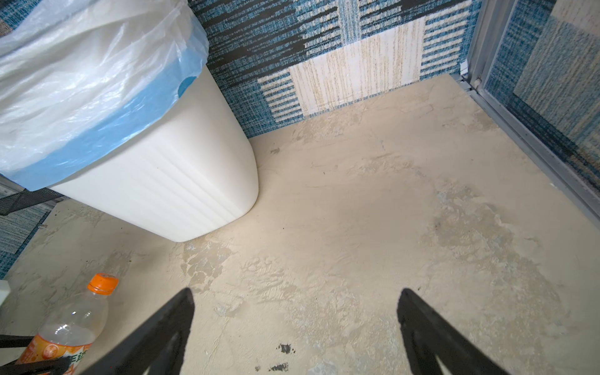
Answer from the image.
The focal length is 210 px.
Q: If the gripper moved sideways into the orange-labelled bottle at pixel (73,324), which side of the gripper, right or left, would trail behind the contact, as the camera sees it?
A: Right.
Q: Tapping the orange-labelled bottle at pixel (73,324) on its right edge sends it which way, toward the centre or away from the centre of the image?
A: Away from the centre.
